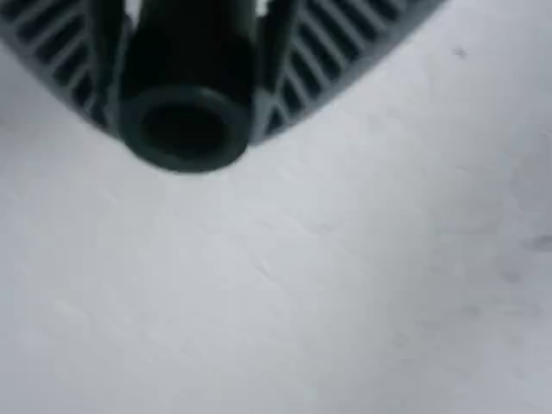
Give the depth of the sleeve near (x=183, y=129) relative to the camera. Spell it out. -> seven centimetres
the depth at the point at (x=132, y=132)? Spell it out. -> seven centimetres
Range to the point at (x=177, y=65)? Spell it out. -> six centimetres
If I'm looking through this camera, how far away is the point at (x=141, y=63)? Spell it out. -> six centimetres
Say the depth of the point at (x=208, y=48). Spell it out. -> six centimetres
